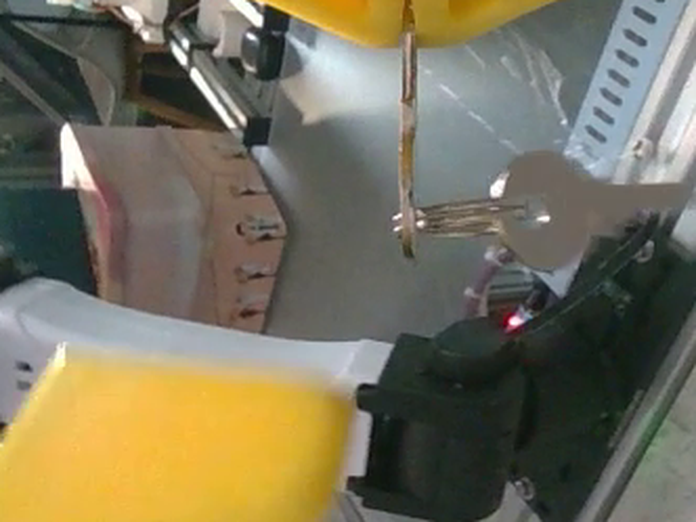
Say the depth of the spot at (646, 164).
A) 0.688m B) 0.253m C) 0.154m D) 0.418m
D

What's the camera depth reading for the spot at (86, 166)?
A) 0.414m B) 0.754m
B

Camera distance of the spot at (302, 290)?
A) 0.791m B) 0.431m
A

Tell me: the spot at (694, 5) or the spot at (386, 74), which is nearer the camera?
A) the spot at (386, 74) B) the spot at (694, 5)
B

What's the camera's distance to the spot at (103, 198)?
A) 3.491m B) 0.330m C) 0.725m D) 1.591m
C

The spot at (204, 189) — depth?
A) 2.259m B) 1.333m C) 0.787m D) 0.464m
C

